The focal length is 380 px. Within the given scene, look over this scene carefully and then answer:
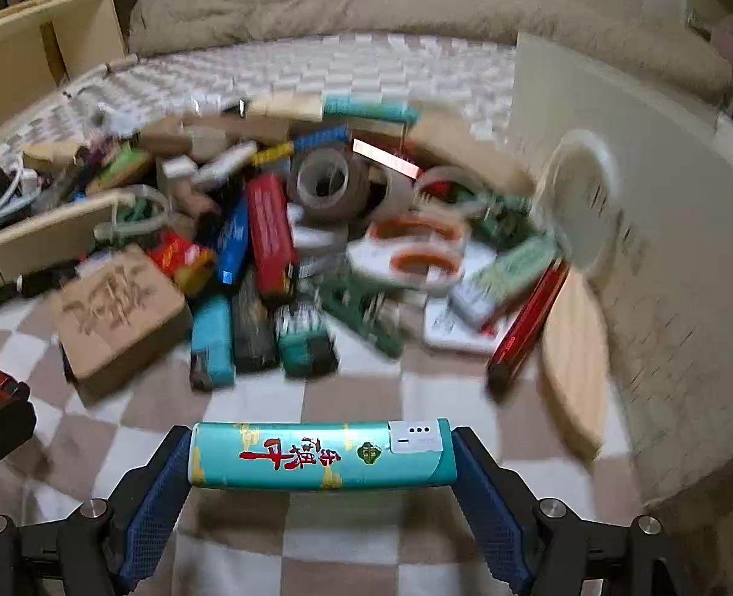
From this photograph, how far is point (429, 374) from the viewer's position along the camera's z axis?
15.5cm

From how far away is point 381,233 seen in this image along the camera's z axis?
0.701 ft

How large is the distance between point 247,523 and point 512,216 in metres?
0.201

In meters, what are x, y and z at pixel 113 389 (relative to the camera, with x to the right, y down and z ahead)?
(-0.114, 0.040, 0.140)

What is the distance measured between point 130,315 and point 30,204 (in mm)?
223

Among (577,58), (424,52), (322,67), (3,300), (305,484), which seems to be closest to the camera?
(305,484)

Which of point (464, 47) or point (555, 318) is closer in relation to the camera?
point (555, 318)

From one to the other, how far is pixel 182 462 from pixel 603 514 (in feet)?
0.499

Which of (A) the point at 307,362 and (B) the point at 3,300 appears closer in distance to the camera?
(A) the point at 307,362

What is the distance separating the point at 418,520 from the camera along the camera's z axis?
112 millimetres

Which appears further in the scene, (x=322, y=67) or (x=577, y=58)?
(x=322, y=67)

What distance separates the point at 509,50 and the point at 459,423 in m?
0.996

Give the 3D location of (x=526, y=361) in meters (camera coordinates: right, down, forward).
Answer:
(0.073, 0.027, 0.157)

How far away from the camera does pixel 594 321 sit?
15.4 centimetres

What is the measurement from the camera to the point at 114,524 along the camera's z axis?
0.055 m

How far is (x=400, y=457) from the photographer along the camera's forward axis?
10.0 cm

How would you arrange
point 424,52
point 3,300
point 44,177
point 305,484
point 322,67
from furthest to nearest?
point 424,52 → point 322,67 → point 44,177 → point 3,300 → point 305,484

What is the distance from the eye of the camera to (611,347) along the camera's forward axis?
0.151 m

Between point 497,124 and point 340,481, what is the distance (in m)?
0.395

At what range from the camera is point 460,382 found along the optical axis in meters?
0.152

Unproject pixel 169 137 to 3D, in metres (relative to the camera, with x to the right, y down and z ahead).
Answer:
(-0.131, -0.114, 0.216)

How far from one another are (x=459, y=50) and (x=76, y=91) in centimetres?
89.6

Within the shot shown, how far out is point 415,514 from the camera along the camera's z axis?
114 mm
